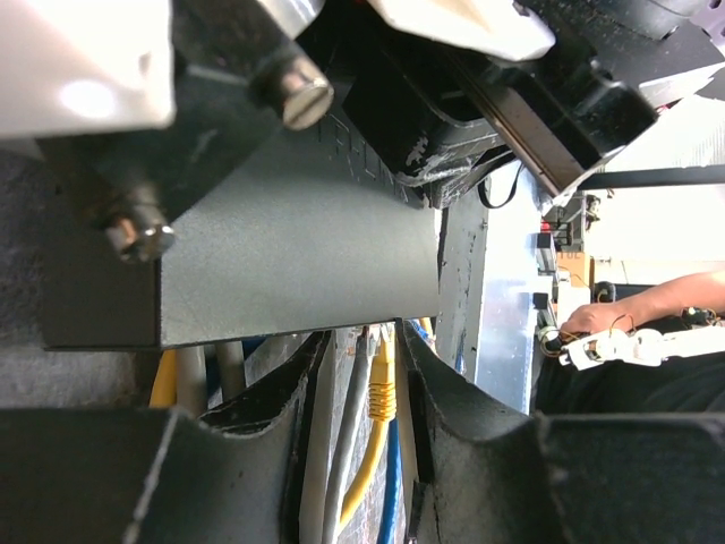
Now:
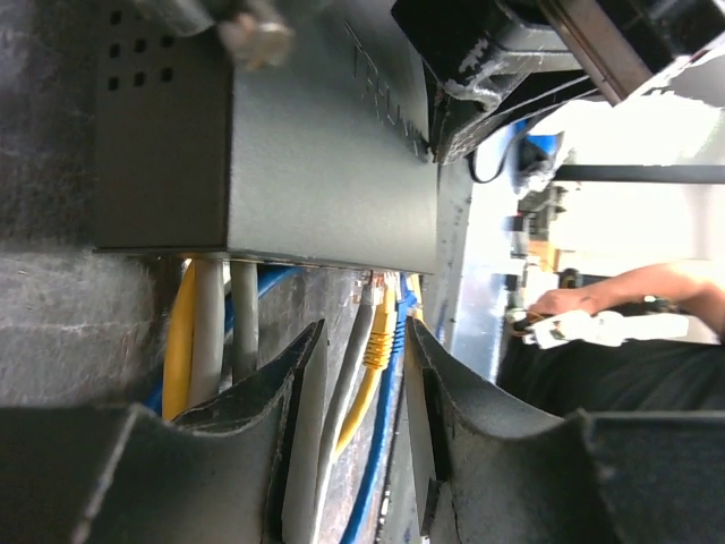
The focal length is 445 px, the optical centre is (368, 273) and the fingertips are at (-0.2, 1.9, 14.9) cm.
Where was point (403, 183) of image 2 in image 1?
[391, 234]
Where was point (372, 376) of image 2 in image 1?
[379, 428]
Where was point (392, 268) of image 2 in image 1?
[382, 321]
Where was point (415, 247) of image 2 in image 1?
[409, 295]
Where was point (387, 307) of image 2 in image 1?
[388, 356]
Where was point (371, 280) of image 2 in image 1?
[364, 331]
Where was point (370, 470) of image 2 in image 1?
[388, 515]
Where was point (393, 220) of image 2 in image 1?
[379, 274]
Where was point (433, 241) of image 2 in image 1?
[433, 284]
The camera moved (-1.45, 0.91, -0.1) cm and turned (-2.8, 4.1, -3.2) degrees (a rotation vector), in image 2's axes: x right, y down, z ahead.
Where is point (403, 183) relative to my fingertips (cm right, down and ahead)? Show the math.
Same point in image 1: (391, 234)
Lens distortion: small
Corrected for the turn = (391, 234) rotated by (2.8, -4.1, 3.2) degrees = (362, 213)
Parallax in x = 362 − 403 = -41 px
Pixels from centre = 362 − 368 = -6 px
Depth = (focal length × move right − pixels from centre × move ahead) ÷ parallax = (445 × (-1.45) − (-6) × (-0.1)) ÷ (-41) = (-645.25 − 0.6) ÷ (-41) = -645.85 ÷ (-41) = 15.8 cm
Right of the camera = (x − centre x) × depth ÷ focal length = (403 − 368) × 15.8 ÷ 445 = 1.2 cm
Down from the camera = (y − centre y) × depth ÷ focal length = (183 − 273) × 15.8 ÷ 445 = -3.2 cm
Offset = (right, down, depth) − fingertips = (1.2, -3.2, 15.8) − (-0.2, 1.9, 14.9) = (1.4, -5.1, 0.9) cm
Between the fingers? no
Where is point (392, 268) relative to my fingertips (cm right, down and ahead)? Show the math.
Same point in image 1: (382, 321)
Lens distortion: small
Corrected for the turn = (382, 321) rotated by (2.8, -4.1, 3.2) degrees = (348, 299)
Parallax in x = 348 − 392 = -44 px
Pixels from centre = 348 − 368 = -20 px
Depth = (focal length × move right − pixels from centre × move ahead) ÷ parallax = (445 × (-1.45) − (-20) × (-0.1)) ÷ (-44) = (-645.25 − 2) ÷ (-44) = -647.25 ÷ (-44) = 14.7 cm
Right of the camera = (x − centre x) × depth ÷ focal length = (392 − 368) × 14.7 ÷ 445 = 0.8 cm
Down from the camera = (y − centre y) × depth ÷ focal length = (268 − 273) × 14.7 ÷ 445 = -0.2 cm
Offset = (right, down, depth) − fingertips = (0.8, -0.2, 14.7) − (-0.2, 1.9, 14.9) = (1.0, -2.1, -0.2) cm
Between the fingers? maybe
